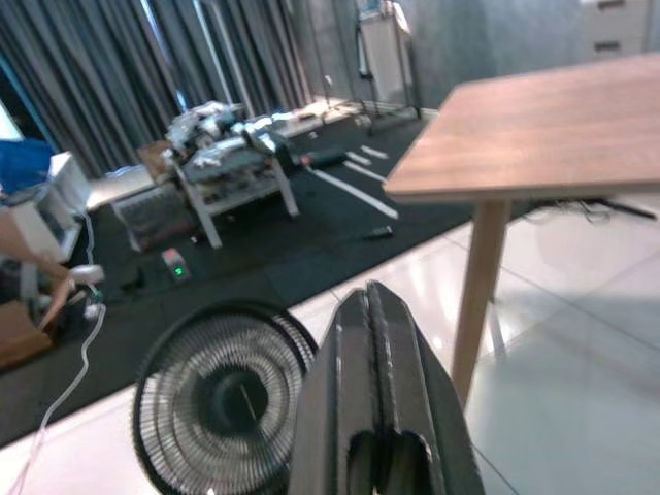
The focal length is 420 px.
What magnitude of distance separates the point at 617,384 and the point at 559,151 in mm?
627

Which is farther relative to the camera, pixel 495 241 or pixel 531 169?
pixel 495 241

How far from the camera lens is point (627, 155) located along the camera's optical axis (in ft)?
1.525

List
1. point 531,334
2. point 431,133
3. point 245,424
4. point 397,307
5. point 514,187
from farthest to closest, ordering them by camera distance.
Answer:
point 531,334, point 431,133, point 245,424, point 514,187, point 397,307

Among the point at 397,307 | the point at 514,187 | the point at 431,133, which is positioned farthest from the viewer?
the point at 431,133

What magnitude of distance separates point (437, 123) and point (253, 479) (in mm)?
631

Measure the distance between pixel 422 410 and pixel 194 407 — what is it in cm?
55.1

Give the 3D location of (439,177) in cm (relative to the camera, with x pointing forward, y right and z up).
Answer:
(52.8, 13.2, 8.3)

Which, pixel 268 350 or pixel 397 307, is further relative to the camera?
pixel 268 350

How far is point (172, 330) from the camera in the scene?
550 millimetres

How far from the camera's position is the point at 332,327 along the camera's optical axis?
0.275 feet

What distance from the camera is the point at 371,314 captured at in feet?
0.282

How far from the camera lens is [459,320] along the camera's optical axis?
2.202 ft

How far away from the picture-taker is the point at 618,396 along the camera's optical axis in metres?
0.850

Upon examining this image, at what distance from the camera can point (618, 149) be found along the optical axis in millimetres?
484

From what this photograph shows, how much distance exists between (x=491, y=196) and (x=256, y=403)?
404mm

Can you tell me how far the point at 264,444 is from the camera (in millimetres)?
561

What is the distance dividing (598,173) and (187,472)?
589mm

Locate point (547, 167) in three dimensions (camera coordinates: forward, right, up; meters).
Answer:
(0.481, 0.243, 0.087)

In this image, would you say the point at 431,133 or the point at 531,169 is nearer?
the point at 531,169

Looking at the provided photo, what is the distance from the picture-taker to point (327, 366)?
7.5 centimetres

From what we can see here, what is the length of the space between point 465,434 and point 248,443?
557mm

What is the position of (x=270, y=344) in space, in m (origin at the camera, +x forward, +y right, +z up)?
(0.590, -0.089, -0.142)
